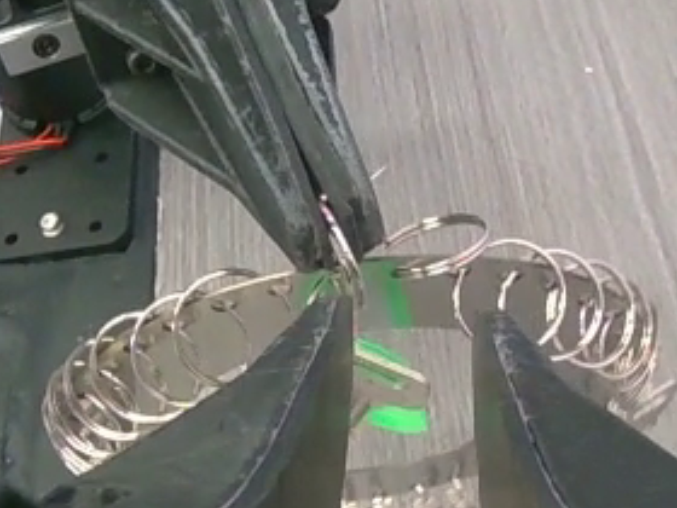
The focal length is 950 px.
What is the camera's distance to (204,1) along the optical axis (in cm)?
16.1

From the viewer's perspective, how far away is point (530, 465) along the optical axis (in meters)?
0.084

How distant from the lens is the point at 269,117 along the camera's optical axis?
0.162m

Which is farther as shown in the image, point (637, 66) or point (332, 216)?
point (637, 66)

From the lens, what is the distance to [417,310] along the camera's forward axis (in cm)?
17.9

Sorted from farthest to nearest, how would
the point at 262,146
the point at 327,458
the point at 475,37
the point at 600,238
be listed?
1. the point at 475,37
2. the point at 600,238
3. the point at 262,146
4. the point at 327,458

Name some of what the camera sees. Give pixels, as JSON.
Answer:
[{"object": "keyring", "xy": [579, 303]}, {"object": "green key", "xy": [397, 419]}]

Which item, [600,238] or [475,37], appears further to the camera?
[475,37]

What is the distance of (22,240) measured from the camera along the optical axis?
452 mm

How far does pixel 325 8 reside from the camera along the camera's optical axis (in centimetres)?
23.0

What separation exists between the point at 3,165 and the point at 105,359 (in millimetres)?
308

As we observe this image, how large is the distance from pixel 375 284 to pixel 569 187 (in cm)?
27.2

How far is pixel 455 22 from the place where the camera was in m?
0.485

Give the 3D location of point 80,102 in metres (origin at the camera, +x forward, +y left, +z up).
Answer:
(0.467, 0.124, 0.073)

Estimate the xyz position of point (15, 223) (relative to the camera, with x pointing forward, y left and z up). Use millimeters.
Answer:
(457, 150, 15)

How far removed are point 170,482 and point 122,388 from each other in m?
0.122

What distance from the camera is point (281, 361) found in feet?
0.382

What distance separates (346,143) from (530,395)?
2.81 inches
